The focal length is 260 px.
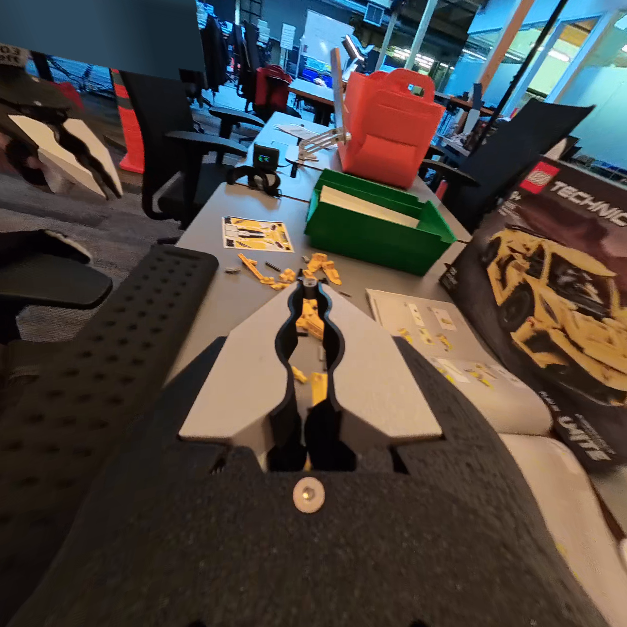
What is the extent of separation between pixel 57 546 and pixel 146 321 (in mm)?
195

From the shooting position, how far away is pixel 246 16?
4.832 meters

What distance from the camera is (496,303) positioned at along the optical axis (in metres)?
0.457

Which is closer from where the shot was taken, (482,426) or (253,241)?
(482,426)

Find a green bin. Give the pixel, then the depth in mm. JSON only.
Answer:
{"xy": [380, 234], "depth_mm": 517}

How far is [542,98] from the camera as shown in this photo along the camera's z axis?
14.685ft

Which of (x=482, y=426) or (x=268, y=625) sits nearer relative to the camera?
(x=268, y=625)

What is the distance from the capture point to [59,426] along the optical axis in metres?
0.214

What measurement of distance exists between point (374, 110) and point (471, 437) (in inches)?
40.69

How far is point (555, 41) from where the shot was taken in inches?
168.64

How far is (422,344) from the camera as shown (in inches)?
16.64

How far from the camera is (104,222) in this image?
1.529 meters

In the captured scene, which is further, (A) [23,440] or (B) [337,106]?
(B) [337,106]

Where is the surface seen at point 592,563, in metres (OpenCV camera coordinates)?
(0.270, 0.242, 0.255)

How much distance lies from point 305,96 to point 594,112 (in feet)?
13.914

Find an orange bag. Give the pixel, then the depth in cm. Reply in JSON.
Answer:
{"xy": [386, 125], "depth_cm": 86.4}

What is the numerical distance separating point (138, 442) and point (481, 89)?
401.7cm

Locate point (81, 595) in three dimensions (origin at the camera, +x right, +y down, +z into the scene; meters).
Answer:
(-0.034, 0.041, 0.039)

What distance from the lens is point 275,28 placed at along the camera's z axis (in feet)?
15.827
